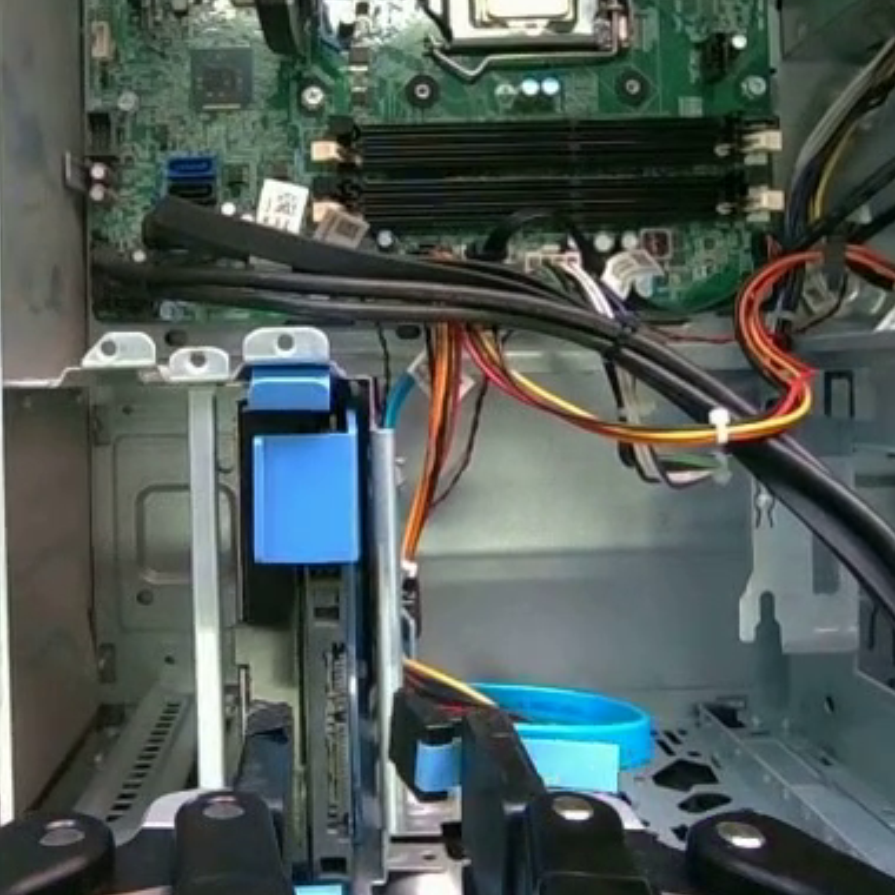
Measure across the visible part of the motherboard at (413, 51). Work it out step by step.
Actual size ≈ 24.6 cm
Endpoints: (85, 51), (773, 51)
Apparent size = 773 − 85 = 688 px
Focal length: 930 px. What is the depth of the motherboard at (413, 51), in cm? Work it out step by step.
Distance = focal length × actual size ÷ apparent size = 930 × 24.6 ÷ 688 = 33.3 cm
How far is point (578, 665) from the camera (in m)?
0.35
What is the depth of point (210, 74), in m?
0.33
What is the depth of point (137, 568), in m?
0.34
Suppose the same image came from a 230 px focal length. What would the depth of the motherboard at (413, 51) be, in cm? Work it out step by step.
Distance = focal length × actual size ÷ apparent size = 230 × 24.6 ÷ 688 = 8.2 cm
